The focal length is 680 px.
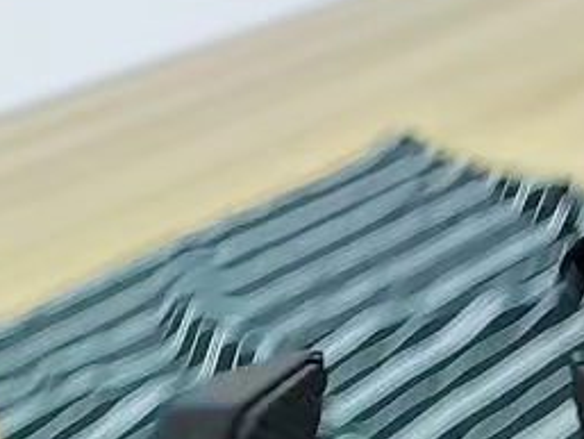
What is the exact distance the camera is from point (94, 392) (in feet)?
0.99

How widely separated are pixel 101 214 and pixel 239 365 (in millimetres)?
224

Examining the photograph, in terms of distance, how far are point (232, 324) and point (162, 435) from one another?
245 millimetres

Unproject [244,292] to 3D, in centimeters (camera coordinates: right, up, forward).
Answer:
(-2.2, -3.6, 34.0)

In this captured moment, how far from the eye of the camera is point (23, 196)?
543 mm

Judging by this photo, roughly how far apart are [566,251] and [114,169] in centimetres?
36.5

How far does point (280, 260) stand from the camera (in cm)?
35.9

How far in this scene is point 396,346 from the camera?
10.50 inches

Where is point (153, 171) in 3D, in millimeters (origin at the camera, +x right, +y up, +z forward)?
(-96, 32, 526)

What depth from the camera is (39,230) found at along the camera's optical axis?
482mm

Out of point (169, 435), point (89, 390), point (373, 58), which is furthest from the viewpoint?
point (373, 58)

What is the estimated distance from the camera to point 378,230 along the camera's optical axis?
0.36 meters

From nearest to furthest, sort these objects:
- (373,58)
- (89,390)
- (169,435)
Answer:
1. (169,435)
2. (89,390)
3. (373,58)

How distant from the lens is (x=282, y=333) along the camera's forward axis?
0.976 feet

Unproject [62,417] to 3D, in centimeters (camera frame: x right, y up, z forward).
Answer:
(-9.1, -8.1, 29.3)

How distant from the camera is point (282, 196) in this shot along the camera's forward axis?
16.89 inches

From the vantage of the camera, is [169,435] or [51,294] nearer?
[169,435]

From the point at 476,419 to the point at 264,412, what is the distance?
0.16 metres

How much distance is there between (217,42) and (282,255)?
0.50 metres

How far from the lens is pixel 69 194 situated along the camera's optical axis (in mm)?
526

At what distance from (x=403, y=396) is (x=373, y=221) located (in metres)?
0.14

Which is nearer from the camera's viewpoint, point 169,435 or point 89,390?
point 169,435
